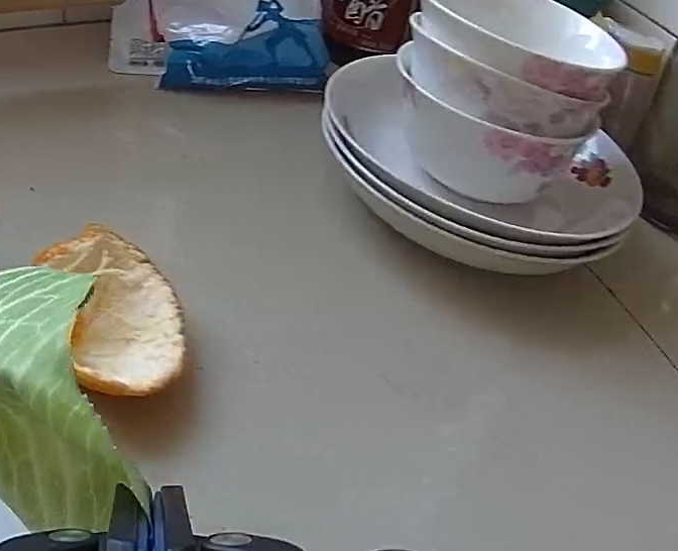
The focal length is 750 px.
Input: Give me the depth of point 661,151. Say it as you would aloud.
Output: forty-six centimetres
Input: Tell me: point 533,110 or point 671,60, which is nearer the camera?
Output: point 533,110
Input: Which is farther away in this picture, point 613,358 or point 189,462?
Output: point 613,358
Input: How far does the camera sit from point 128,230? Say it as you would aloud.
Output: thirty-four centimetres
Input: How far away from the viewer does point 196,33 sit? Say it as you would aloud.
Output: forty-five centimetres
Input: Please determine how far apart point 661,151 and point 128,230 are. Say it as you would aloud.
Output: thirty-four centimetres
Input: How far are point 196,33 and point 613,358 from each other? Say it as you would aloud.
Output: thirty-one centimetres
